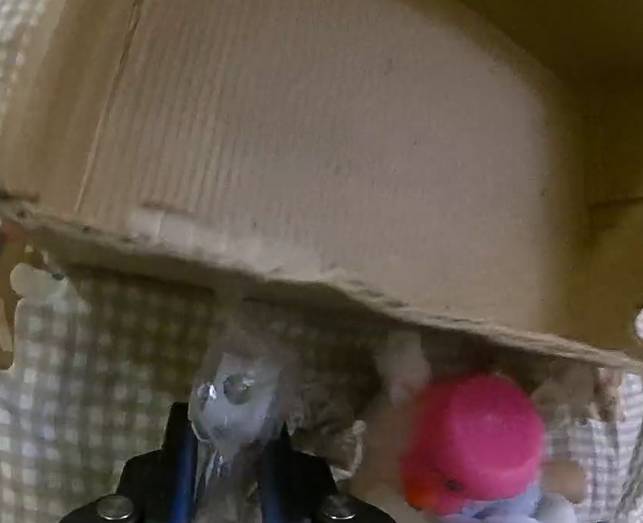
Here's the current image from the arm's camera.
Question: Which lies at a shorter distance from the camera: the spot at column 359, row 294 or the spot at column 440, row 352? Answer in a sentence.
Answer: Between the spot at column 359, row 294 and the spot at column 440, row 352, the one closer to the camera is the spot at column 359, row 294.

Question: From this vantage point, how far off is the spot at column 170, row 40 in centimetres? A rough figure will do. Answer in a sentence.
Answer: The spot at column 170, row 40 is at a depth of 15 centimetres.

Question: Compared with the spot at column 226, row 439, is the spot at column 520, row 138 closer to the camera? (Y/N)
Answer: N.

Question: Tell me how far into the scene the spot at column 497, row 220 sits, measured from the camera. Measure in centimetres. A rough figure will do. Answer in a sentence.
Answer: The image puts the spot at column 497, row 220 at a depth of 22 centimetres.

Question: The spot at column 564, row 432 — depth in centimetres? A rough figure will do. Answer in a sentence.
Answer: The spot at column 564, row 432 appears at a camera distance of 22 centimetres.

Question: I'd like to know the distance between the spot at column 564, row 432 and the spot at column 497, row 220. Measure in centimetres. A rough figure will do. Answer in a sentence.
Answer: The spot at column 564, row 432 and the spot at column 497, row 220 sit about 12 centimetres from each other.

